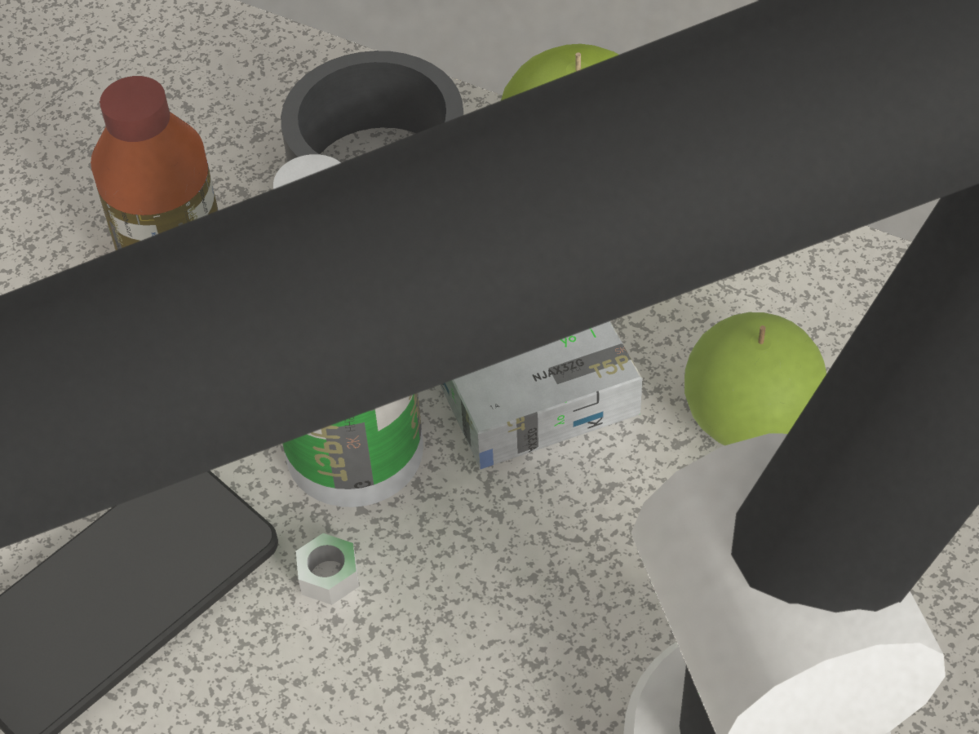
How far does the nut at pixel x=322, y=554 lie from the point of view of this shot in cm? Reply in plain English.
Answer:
The range from the camera to the nut at pixel x=322, y=554 is 80.8 centimetres.
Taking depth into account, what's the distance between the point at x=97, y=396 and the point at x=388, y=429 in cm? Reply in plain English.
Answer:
The 3D distance between the point at x=97, y=396 and the point at x=388, y=429 comes to 35.9 centimetres.
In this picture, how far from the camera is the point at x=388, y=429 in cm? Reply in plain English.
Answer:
The distance from the camera to the point at x=388, y=429 is 79.5 centimetres.
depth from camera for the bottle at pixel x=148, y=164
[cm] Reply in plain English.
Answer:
The bottle at pixel x=148, y=164 sits 83.3 centimetres from the camera.
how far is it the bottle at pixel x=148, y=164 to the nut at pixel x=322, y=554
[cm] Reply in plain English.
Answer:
Between the bottle at pixel x=148, y=164 and the nut at pixel x=322, y=554, the distance is 19.8 centimetres.
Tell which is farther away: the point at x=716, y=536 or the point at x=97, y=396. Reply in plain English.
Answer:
Of the point at x=716, y=536 and the point at x=97, y=396, the one sitting further away is the point at x=716, y=536.
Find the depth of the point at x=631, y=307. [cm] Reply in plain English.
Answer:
The camera sees the point at x=631, y=307 at a depth of 44.9 centimetres.
